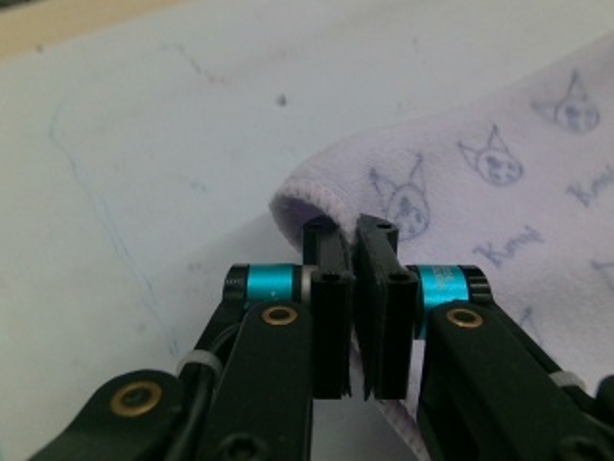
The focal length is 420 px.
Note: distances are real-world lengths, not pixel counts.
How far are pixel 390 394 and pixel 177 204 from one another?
0.111 metres

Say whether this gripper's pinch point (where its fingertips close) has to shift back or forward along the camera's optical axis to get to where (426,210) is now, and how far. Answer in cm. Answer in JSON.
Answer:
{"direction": "forward", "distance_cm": 4.6}

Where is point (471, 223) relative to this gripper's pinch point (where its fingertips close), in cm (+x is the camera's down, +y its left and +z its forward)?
(-1.0, -5.4, 4.7)

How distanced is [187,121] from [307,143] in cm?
5.4

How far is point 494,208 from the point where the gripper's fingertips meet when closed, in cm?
8.4

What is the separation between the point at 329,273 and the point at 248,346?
0.025 m

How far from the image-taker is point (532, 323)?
130 millimetres

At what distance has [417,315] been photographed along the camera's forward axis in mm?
82

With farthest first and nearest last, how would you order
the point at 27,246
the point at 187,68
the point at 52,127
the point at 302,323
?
the point at 187,68 > the point at 52,127 > the point at 27,246 > the point at 302,323

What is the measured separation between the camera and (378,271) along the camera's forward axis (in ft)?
0.270

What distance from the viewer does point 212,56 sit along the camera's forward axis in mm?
206

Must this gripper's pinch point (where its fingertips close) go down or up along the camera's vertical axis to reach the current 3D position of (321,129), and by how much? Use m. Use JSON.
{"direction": "up", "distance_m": 0.052}

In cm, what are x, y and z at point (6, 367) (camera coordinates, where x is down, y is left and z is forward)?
(4.2, 9.3, 12.7)

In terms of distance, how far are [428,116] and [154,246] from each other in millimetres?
130

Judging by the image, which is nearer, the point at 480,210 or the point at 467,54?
the point at 480,210

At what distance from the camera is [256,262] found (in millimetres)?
150

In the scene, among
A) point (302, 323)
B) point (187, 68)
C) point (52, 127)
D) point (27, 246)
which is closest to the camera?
point (302, 323)

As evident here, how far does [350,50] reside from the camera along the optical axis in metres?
0.214

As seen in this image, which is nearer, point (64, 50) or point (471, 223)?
point (471, 223)

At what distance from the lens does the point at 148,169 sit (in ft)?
0.552

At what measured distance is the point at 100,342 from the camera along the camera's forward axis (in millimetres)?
133

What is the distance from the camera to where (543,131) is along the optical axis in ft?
0.608

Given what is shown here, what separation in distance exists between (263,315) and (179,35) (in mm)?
191

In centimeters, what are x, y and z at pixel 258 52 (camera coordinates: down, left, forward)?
(-8.9, 2.5, 20.9)

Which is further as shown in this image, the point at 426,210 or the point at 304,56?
the point at 304,56

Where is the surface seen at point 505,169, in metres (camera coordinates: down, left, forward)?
(-0.025, -0.083, 0.174)
